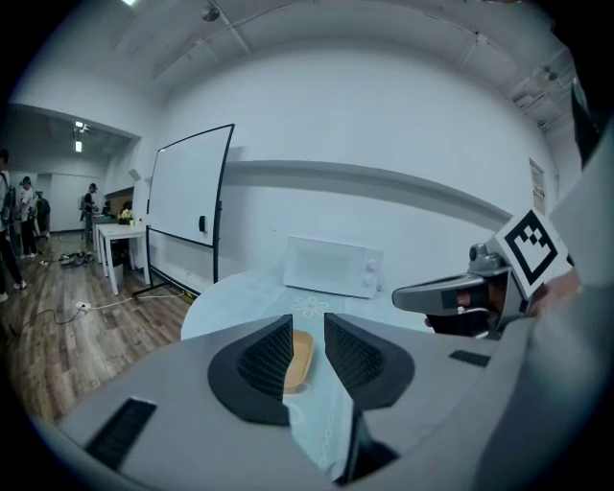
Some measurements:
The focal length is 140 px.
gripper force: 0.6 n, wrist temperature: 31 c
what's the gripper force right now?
the gripper force is 0.6 n.
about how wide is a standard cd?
a standard cd is about 12 centimeters across.
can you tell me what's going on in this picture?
a gripper is held over a round table with a white microwave on it, in a white-walled room with a whiteboard, another gripper on the right and some people standing in the background on the left.
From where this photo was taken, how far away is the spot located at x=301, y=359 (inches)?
roughly 11.8 inches
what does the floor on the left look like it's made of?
it looks like wood or wood-look planks.
